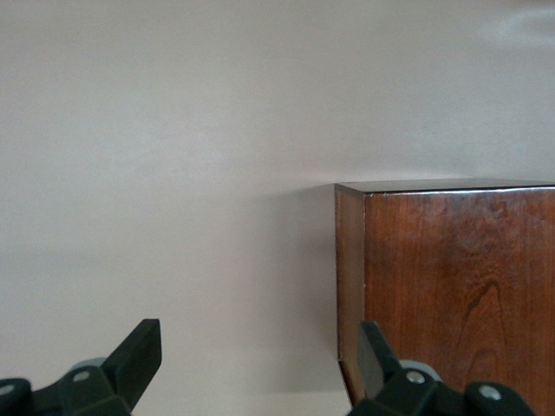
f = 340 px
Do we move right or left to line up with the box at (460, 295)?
Right.
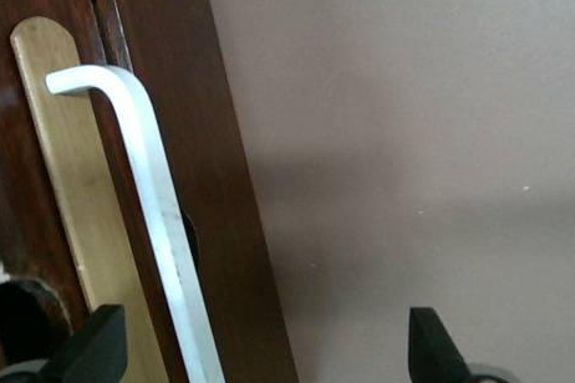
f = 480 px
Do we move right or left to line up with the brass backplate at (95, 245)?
Left.
